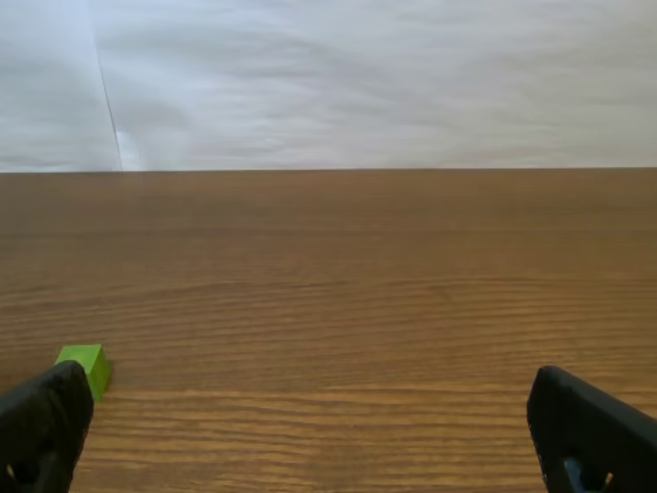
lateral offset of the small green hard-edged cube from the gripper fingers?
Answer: left: 148 millimetres
